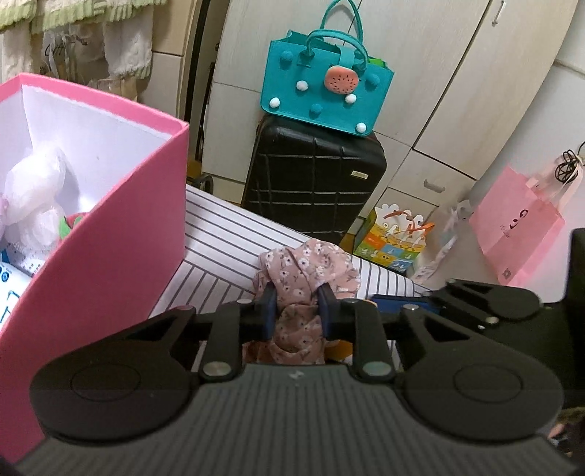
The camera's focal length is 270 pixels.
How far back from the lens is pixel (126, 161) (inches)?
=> 5.5 in
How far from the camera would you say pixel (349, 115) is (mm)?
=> 644 mm
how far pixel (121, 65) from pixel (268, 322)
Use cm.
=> 104.7 cm
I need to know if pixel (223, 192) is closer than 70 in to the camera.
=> yes
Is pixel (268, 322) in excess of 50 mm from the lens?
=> yes
